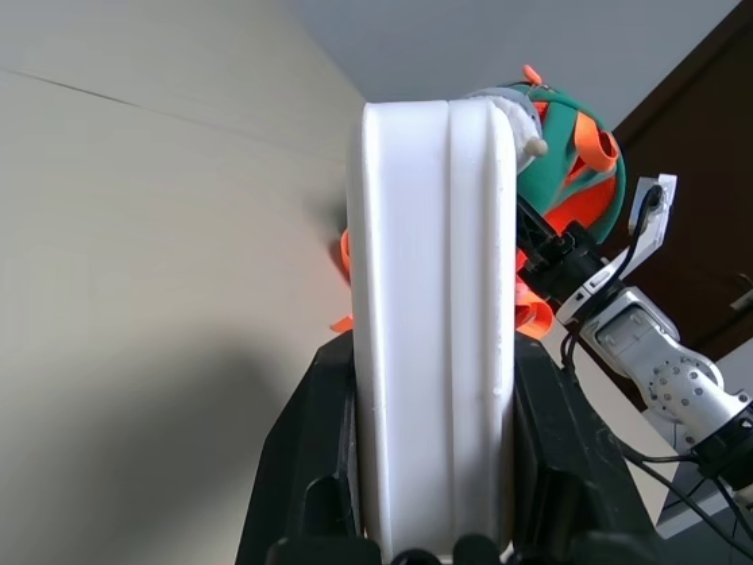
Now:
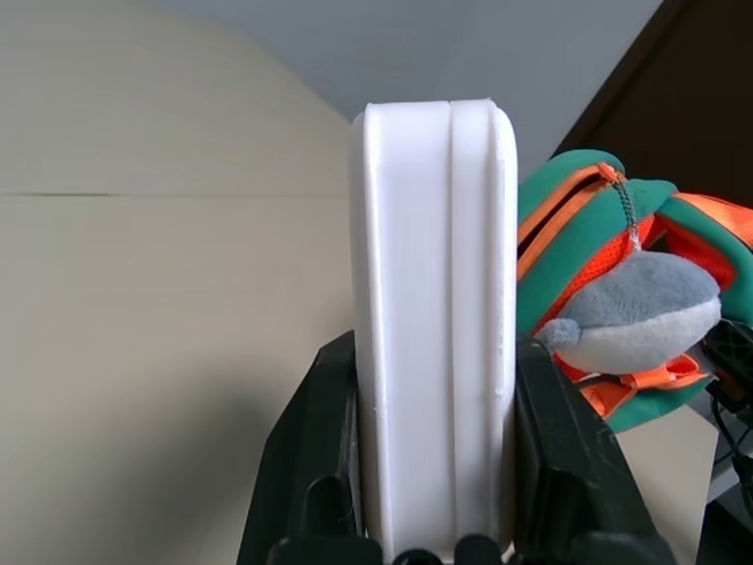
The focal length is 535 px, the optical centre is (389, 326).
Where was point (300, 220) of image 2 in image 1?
[306, 190]
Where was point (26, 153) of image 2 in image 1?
[46, 63]
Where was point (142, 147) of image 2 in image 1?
[164, 85]
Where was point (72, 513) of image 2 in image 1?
[31, 415]
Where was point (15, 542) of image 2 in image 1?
out of view
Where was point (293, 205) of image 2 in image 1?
[302, 175]
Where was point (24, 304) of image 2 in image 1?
[19, 206]
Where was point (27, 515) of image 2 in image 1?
out of view
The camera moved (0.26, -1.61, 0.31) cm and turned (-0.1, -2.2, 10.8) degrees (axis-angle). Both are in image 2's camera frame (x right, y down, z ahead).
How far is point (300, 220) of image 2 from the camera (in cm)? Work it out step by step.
Match in image 1: (306, 190)
Lens distortion: small
Without the rotation = (306, 190) rotated by (0.1, 2.2, -10.8) degrees = (303, 206)
Parallax in y = 206 − 220 = -14 px
Pixels from centre = 206 − 326 = -120 px
Depth = (focal length × move down − pixels from centre × move ahead) ÷ parallax = (535 × (-1.61) − (-120) × 0.31) ÷ (-14) = (-861.35 − (-37.2)) ÷ (-14) = -824.15 ÷ (-14) = 58.9 cm
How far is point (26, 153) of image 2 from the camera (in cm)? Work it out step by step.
Match in image 1: (46, 63)
Lens distortion: small
Without the rotation = (46, 63) rotated by (0.1, 2.2, -10.8) degrees = (32, 134)
Parallax in y = 134 − 153 = -19 px
Pixels from centre = 134 − 326 = -192 px
Depth = (focal length × move down − pixels from centre × move ahead) ÷ parallax = (535 × (-1.61) − (-192) × 0.31) ÷ (-19) = (-861.35 − (-59.52)) ÷ (-19) = -801.83 ÷ (-19) = 42.2 cm
